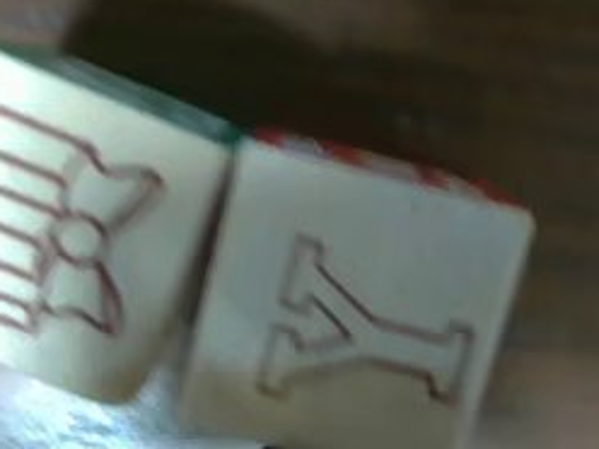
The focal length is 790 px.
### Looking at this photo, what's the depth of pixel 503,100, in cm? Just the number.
10.4

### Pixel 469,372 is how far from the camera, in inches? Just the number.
3.1

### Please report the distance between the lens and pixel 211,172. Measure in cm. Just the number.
7.7

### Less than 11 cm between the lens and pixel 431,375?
Yes

